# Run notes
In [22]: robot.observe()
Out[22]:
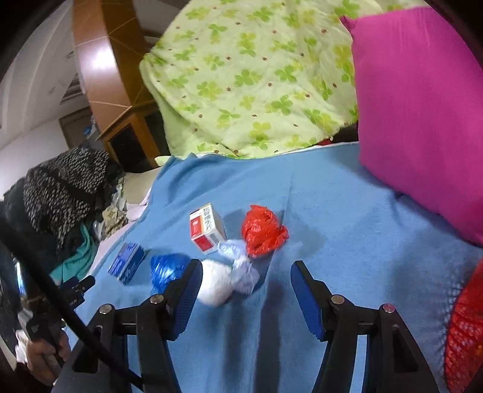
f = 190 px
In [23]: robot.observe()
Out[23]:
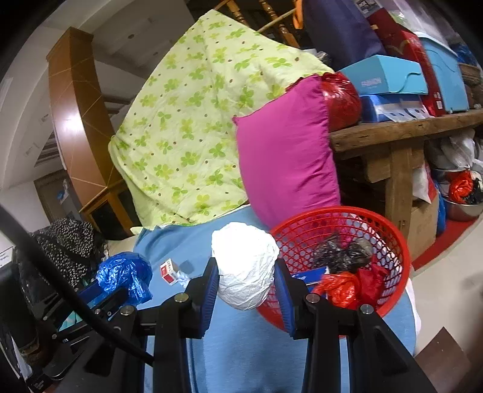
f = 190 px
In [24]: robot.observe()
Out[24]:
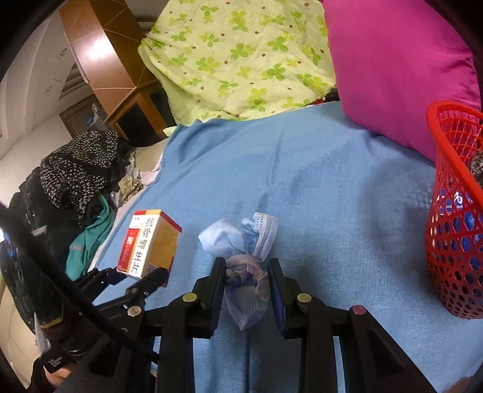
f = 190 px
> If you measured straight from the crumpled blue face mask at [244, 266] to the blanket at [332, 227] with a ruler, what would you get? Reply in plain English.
My estimate is 0.149m.
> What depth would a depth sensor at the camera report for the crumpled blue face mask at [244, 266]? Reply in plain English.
Estimated at 0.112m.
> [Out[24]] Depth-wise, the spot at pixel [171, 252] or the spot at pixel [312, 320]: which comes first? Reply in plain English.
It looks like the spot at pixel [312, 320] is nearer.
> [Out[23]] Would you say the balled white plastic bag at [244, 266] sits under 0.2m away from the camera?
Yes
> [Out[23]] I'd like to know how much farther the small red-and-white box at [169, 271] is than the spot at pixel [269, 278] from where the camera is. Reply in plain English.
0.415m farther.
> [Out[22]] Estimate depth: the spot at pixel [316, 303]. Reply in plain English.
Approximately 0.074m.
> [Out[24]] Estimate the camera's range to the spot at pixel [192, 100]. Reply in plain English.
I'd estimate 0.913m.
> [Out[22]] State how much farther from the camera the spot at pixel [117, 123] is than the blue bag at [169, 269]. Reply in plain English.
0.560m farther.
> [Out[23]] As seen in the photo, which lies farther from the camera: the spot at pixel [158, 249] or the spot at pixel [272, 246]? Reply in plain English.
It's the spot at pixel [158, 249].
